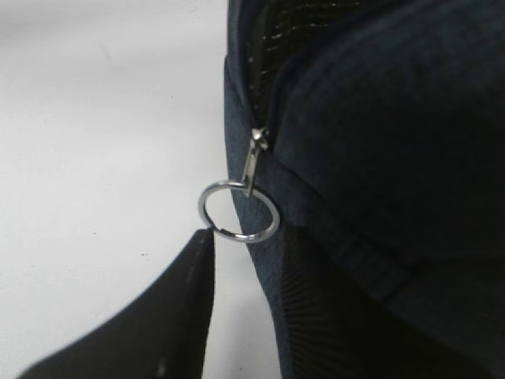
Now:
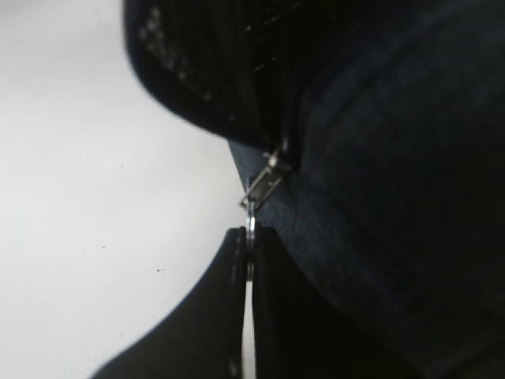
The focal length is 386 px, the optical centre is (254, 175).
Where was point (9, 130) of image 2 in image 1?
[9, 131]
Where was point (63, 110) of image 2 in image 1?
[61, 119]
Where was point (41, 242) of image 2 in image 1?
[33, 225]
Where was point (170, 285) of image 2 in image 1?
[151, 265]
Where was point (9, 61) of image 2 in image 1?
[13, 75]
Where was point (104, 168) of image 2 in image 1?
[96, 169]
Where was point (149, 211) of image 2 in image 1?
[135, 206]
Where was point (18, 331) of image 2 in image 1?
[7, 297]
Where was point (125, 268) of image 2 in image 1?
[110, 250]
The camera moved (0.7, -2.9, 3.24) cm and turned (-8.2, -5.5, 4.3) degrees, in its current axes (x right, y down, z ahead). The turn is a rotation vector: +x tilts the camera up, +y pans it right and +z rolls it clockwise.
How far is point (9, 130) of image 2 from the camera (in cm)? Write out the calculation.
Match in image 1: (9, 131)
Lens distortion: small
Corrected for the turn = (9, 131) rotated by (8.2, 5.5, -4.3) degrees = (49, 95)
Disparity in x = 49 − 9 = 40 px
Pixels from centre = 49 − 254 = -205 px
Depth = (focal length × move right − pixels from centre × move ahead) / disparity = (386 × 0.7 − (-205) × 3.24) / 40 = (270.2 − (-664.2)) / 40 = 934.4 / 40 = 23.4 cm
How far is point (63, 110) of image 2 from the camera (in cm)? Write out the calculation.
Match in image 1: (61, 119)
Lens distortion: small
Corrected for the turn = (61, 119) rotated by (8.2, 5.5, -4.3) degrees = (95, 78)
Disparity in x = 95 − 63 = 32 px
Pixels from centre = 95 − 254 = -159 px
Depth = (focal length × move right − pixels from centre × move ahead) / disparity = (386 × 0.7 − (-159) × 3.24) / 32 = (270.2 − (-515.16)) / 32 = 785.36 / 32 = 24.5 cm
